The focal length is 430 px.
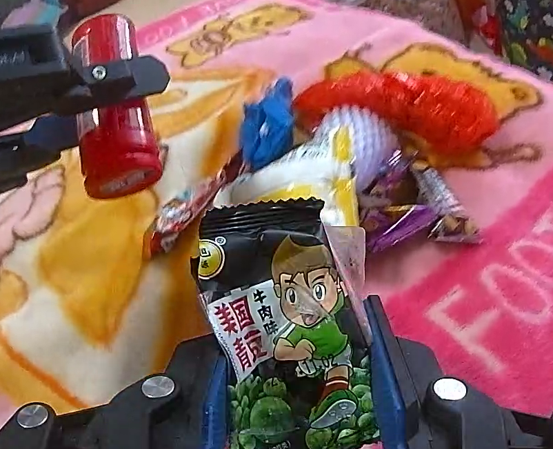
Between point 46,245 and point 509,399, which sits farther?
point 46,245

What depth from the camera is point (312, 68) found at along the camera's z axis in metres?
0.388

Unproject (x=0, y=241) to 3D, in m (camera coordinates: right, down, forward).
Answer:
(-0.271, 0.020, 0.351)

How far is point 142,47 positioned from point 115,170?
619 millimetres

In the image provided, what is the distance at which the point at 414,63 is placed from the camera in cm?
35.8

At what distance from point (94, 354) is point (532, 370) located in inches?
9.71

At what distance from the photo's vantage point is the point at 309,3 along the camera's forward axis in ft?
2.031

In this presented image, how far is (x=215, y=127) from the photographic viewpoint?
0.354m

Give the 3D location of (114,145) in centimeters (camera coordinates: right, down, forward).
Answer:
(-6.5, -3.1, 15.8)

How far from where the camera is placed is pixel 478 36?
1357 millimetres

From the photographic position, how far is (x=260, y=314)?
0.101 metres

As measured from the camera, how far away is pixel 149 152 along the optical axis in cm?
16.3

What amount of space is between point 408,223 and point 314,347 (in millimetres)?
151

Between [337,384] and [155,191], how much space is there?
0.256 metres

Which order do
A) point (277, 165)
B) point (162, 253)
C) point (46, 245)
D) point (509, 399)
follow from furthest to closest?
point (46, 245)
point (162, 253)
point (277, 165)
point (509, 399)

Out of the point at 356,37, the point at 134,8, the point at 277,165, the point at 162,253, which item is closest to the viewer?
the point at 277,165

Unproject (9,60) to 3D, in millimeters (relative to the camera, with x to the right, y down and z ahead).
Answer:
(-76, -44, 94)

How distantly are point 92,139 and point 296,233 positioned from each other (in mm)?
101

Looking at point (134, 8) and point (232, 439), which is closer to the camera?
point (232, 439)

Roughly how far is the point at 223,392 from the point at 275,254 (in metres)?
0.037

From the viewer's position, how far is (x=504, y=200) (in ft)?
0.801

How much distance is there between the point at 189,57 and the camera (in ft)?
1.845

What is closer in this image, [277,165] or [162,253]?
[277,165]
